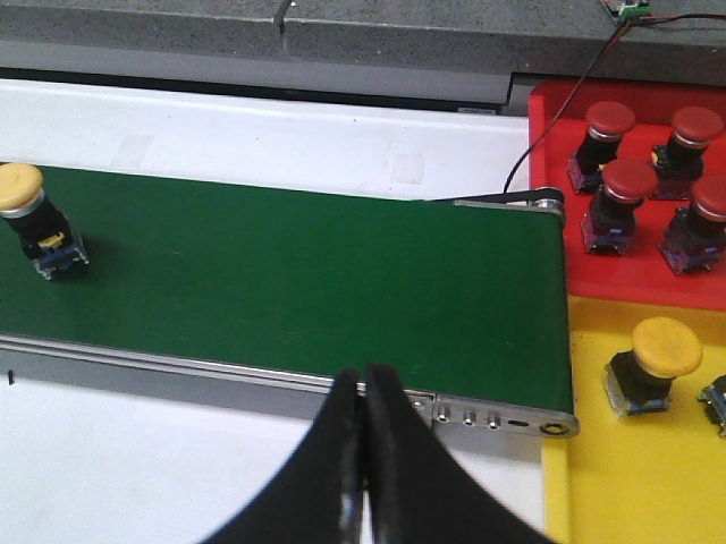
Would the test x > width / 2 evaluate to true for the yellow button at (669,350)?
yes
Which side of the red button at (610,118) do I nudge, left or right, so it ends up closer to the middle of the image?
right
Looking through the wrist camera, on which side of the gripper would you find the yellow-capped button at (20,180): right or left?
left
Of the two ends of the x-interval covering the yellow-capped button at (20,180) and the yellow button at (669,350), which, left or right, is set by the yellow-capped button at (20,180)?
left
